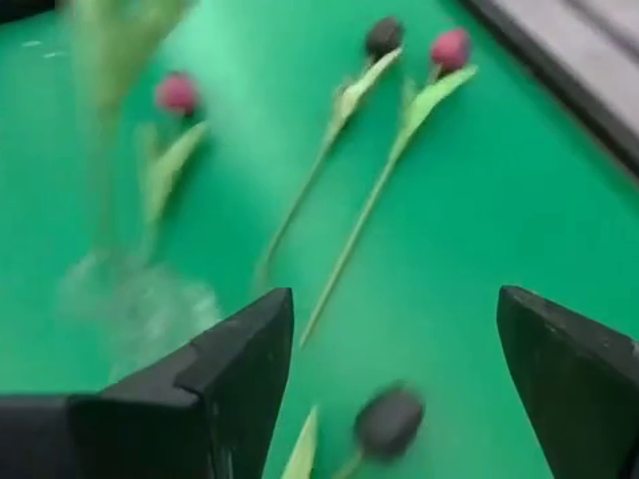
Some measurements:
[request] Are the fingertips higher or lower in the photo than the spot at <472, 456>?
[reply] higher
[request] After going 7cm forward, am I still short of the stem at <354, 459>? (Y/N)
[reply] Y
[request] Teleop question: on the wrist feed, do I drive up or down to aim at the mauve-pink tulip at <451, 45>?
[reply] up
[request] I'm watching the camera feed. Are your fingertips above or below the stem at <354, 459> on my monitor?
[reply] above
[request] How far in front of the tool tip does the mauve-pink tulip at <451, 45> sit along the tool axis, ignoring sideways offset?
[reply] about 34.5cm
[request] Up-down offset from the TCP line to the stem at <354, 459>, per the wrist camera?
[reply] down 17.1cm
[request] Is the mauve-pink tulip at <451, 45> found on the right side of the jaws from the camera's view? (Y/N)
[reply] Y
